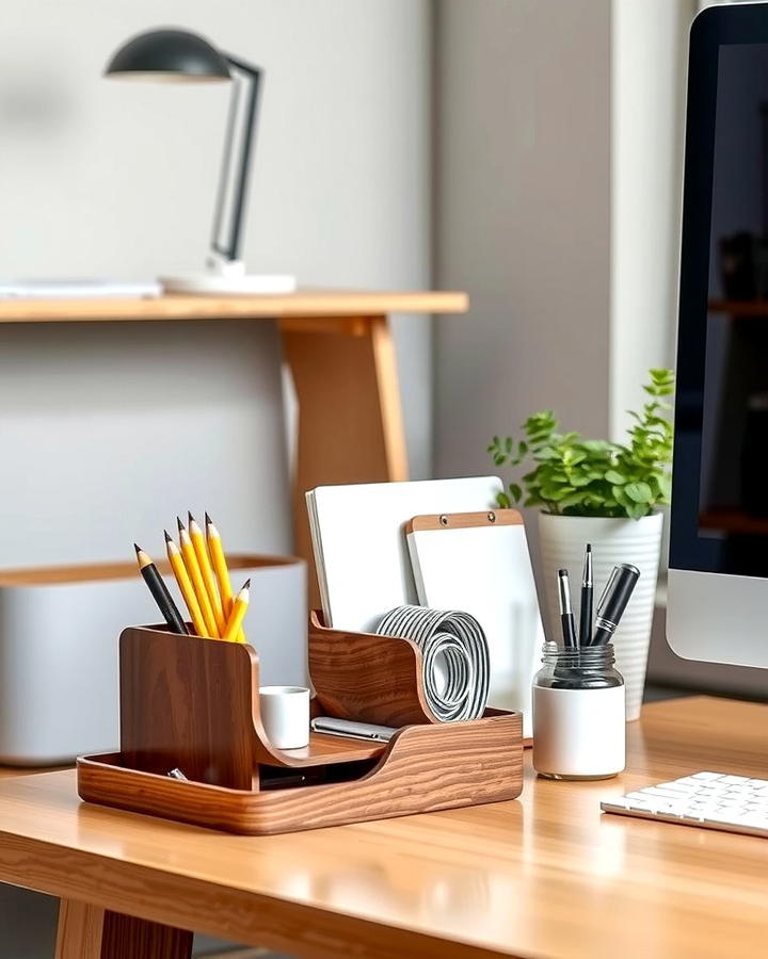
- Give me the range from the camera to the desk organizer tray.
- 2.15 meters
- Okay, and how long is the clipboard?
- 0.21 meters
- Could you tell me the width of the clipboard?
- 0.10 meters
